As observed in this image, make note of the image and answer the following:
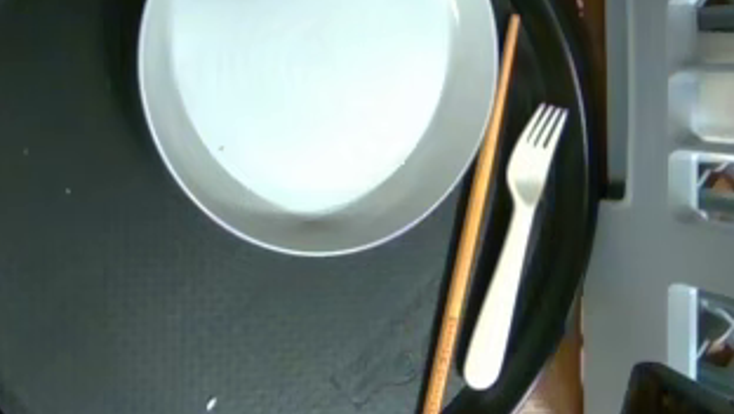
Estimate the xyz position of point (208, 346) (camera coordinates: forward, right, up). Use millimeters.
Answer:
(376, -79, -69)

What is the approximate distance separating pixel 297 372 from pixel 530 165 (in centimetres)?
17.0

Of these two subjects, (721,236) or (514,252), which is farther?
(514,252)

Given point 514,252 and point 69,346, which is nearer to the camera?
point 69,346

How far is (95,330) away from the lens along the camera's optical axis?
349 mm

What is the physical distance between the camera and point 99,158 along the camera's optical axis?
33.7 cm

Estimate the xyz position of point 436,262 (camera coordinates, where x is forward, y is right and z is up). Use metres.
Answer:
(0.428, 0.036, -0.029)

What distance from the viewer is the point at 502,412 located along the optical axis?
0.446m

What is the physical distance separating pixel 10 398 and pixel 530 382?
0.899 ft

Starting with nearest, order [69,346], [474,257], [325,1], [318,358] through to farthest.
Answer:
[69,346], [325,1], [318,358], [474,257]

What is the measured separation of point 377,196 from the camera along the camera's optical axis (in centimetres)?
40.1

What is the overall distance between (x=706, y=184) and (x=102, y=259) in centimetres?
30.9

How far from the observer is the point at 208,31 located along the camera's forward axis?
0.348 metres

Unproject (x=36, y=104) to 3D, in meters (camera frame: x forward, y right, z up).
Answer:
(0.320, -0.147, 0.045)

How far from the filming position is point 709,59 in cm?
40.0

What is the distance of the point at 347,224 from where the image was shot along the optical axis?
392 mm

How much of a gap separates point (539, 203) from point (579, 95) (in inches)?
2.52

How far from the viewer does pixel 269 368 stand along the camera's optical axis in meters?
0.392

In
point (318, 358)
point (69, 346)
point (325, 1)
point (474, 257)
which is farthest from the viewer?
point (474, 257)

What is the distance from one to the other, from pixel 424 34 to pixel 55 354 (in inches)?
9.51

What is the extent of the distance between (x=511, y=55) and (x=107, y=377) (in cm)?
26.7

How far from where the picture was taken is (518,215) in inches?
17.26
